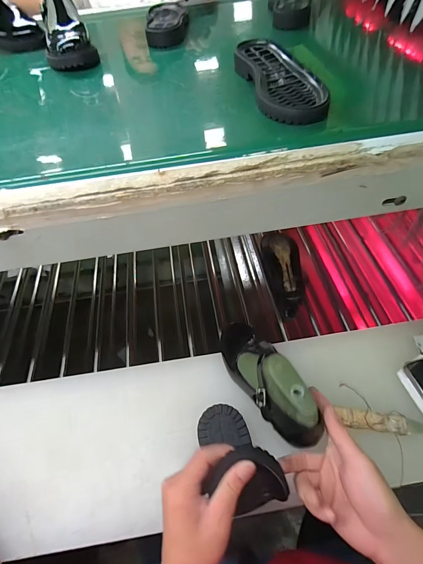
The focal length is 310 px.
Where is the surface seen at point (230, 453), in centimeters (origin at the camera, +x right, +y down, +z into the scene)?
(2.1, 19.2, 34.0)

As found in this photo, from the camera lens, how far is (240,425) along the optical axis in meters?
0.45

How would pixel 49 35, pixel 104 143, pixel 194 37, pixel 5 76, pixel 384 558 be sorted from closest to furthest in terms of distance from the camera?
pixel 384 558
pixel 104 143
pixel 49 35
pixel 5 76
pixel 194 37

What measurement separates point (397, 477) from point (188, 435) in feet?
0.97

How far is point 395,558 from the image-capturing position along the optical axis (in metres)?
0.30

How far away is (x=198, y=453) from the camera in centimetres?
34.0

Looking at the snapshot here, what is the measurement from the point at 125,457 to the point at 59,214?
14.07 inches

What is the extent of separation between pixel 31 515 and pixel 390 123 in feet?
2.96

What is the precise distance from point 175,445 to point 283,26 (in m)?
0.80

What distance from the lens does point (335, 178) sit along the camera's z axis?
339 millimetres

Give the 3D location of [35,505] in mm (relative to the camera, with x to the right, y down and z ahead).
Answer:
(-240, 306, 414)

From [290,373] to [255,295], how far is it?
1.744 ft

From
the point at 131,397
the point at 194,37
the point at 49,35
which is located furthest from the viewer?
the point at 194,37

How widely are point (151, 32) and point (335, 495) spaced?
817 mm

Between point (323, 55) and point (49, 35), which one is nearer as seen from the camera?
point (49, 35)

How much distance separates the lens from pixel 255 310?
3.053ft

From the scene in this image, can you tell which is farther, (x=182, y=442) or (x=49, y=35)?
(x=49, y=35)

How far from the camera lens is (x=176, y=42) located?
24.87 inches

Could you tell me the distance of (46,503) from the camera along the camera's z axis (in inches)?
16.38

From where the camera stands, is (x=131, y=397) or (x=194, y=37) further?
(x=194, y=37)

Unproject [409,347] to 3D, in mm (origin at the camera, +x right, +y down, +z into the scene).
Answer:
(351, 116, 544)

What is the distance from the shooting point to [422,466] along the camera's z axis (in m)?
0.45

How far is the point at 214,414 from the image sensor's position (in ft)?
1.50
